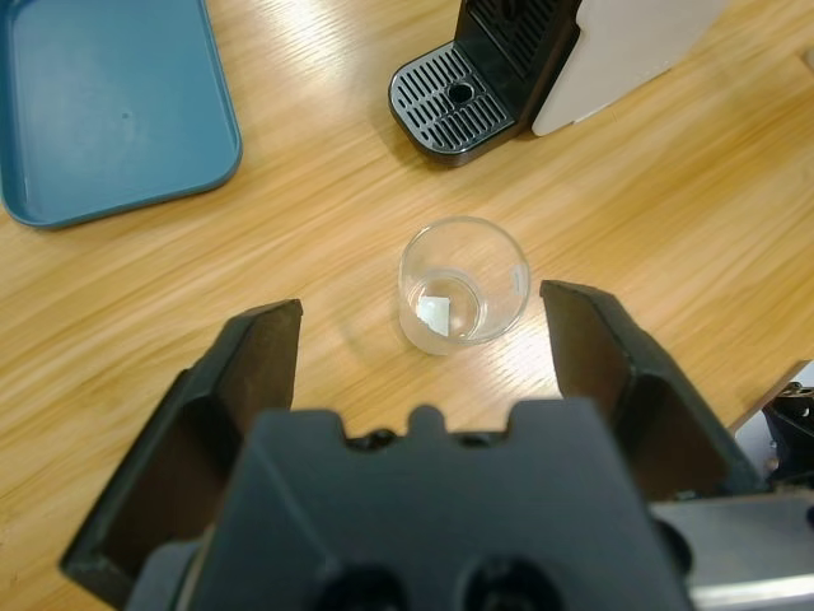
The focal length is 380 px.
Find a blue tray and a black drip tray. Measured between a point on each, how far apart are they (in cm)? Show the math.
Blue tray: pixel (117, 113), depth ≈ 28.1 cm
Black drip tray: pixel (445, 105), depth ≈ 28.4 cm
Difference across the image ≈ 24.9 cm
Depth difference = 28.4 − 28.1 = 0.3 cm
Distance = √(difference across the image² + depth difference²) = √(24.9² + 0.3²) = 24.9 cm
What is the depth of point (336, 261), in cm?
27.9
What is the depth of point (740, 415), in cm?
28.6
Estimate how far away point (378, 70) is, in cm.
30.9
